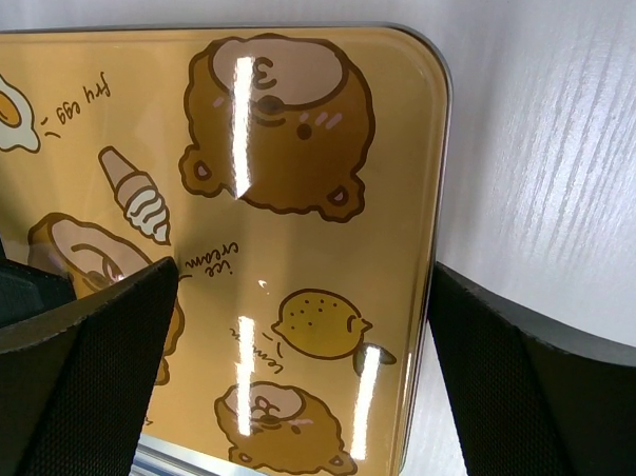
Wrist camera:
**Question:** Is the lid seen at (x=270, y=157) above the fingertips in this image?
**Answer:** yes

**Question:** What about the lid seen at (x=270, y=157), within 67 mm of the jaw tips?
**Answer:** yes

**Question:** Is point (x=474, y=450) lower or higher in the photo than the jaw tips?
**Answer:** lower

